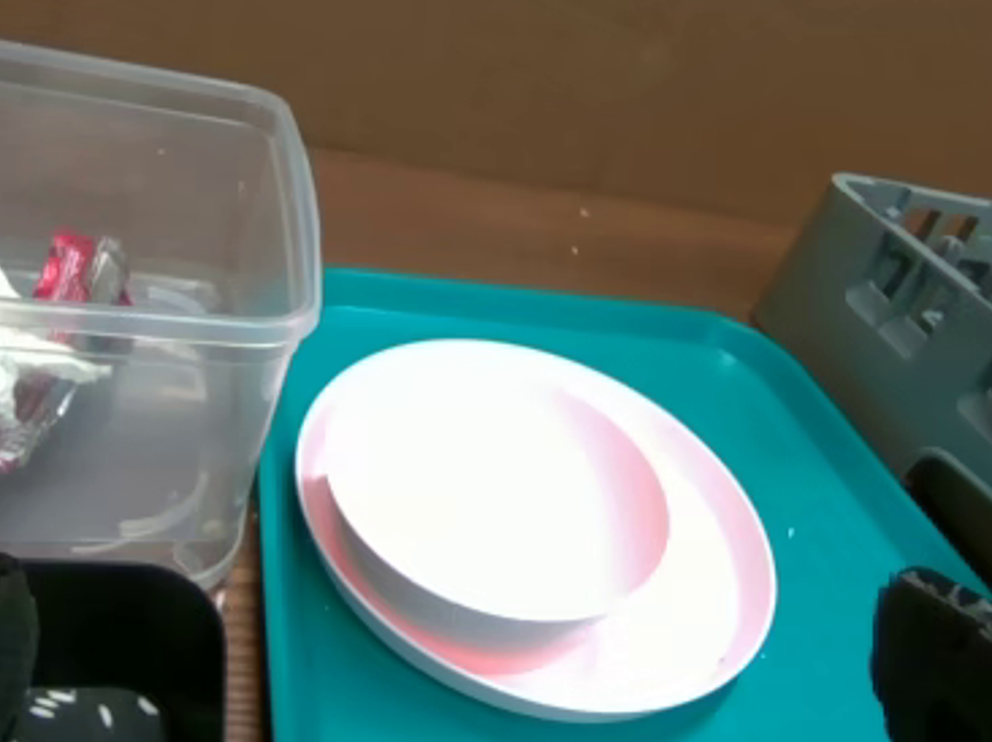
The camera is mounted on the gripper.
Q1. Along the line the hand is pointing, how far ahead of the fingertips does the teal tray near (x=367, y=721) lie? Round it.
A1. 0.11 m or so.

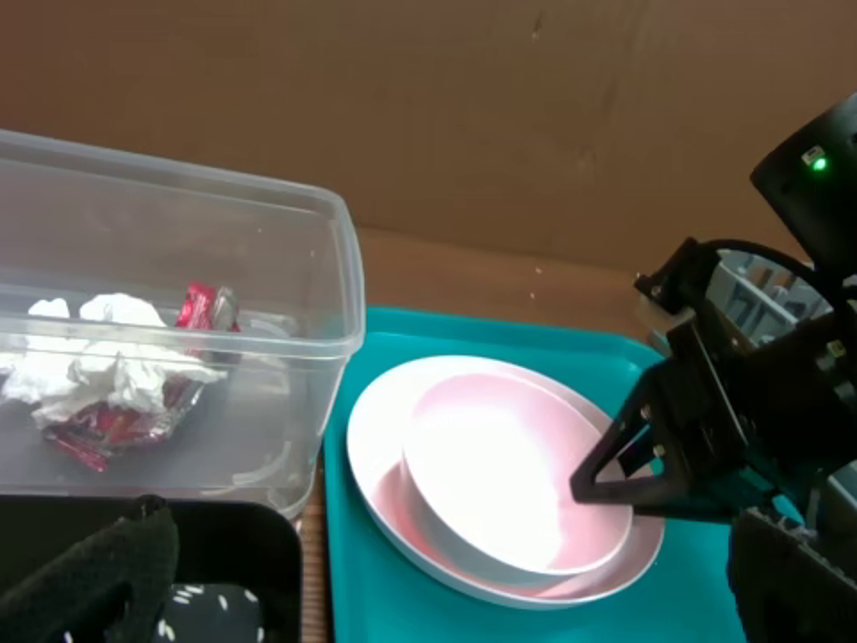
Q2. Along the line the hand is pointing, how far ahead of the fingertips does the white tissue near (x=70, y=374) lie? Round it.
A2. 0.12 m or so.

